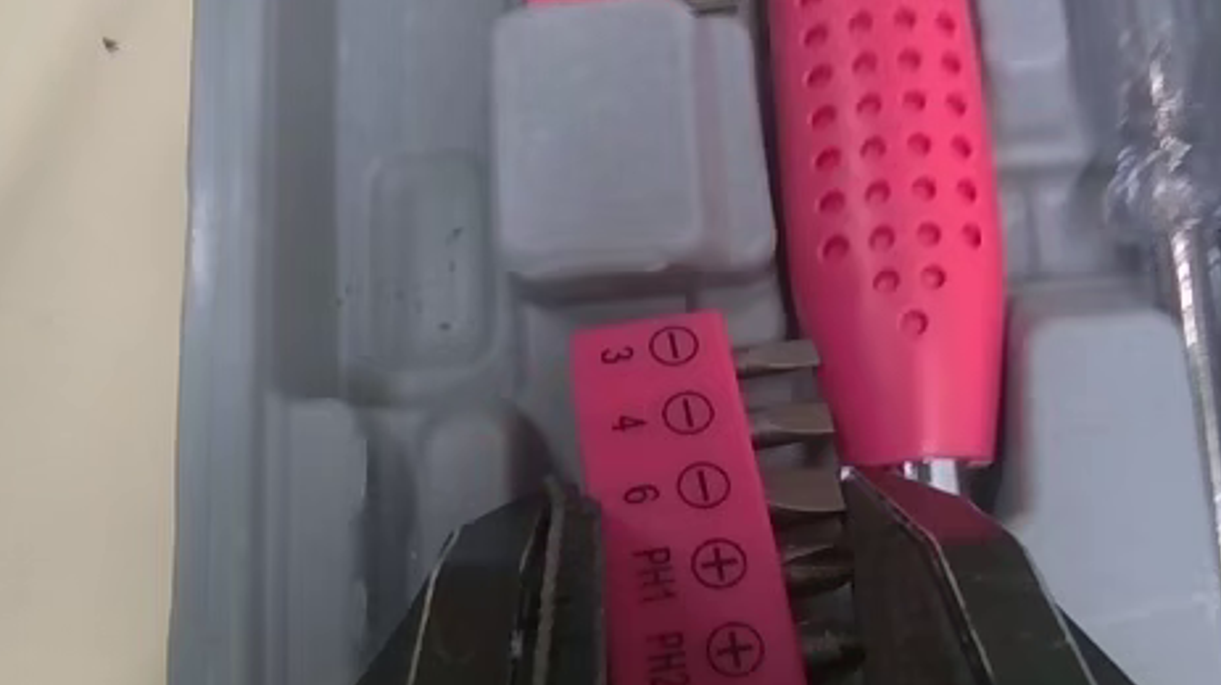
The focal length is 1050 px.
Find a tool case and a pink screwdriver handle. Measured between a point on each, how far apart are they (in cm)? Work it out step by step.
Tool case: pixel (388, 304), depth ≈ 11.2 cm
Pink screwdriver handle: pixel (892, 212), depth ≈ 10.3 cm
Gap in the image plane ≈ 5.2 cm
Depth gap = 11.2 - 10.3 = 0.9 cm
Total distance = sqrt(gap in the image plane^2 + depth gap^2) = sqrt(5.2^2 + 0.9^2) = 5.3 cm
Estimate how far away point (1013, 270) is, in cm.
10.8
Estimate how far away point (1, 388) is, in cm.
12.0
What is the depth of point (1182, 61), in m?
0.107
